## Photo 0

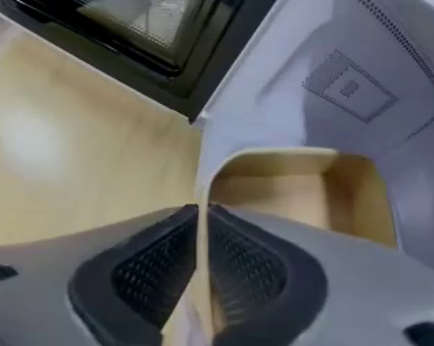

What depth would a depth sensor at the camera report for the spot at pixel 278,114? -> Roughly 22.2 centimeters from the viewpoint.
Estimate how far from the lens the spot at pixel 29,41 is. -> About 17.6 centimeters.
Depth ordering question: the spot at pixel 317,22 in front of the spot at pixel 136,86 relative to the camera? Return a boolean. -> True
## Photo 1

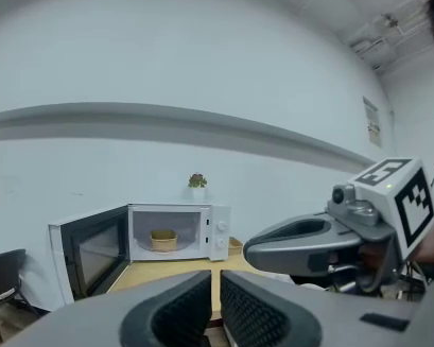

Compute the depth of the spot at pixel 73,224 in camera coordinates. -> Approximately 25.1 centimeters.
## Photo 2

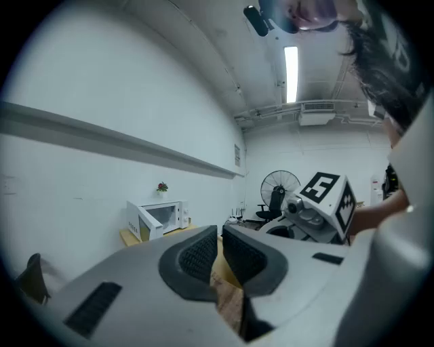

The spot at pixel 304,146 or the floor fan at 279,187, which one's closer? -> Pretty sure it's the floor fan at 279,187.
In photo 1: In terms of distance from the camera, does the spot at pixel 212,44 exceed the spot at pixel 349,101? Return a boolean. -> False
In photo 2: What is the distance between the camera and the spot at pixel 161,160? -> It's about 102.7 centimeters away.
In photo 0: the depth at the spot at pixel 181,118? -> Approximately 24.8 centimeters.
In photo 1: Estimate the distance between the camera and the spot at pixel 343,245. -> 11.1 centimeters from the camera.
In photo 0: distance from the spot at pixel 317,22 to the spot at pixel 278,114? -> I'd say 11.4 centimeters.
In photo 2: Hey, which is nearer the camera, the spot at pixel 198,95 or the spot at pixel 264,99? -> Going with the spot at pixel 198,95.
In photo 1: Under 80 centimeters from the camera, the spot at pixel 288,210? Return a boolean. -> False
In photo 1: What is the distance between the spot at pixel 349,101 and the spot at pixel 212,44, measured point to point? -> Somewhere around 144.2 centimeters.
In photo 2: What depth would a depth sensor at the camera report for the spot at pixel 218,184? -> It's about 205.1 centimeters away.
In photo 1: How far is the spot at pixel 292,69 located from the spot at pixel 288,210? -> Somewhere around 112.6 centimeters.
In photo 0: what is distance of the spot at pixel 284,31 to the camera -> That's 12.9 centimeters.
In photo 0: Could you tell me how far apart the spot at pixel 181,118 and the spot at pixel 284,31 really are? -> Roughly 15.9 centimeters in a straight line.
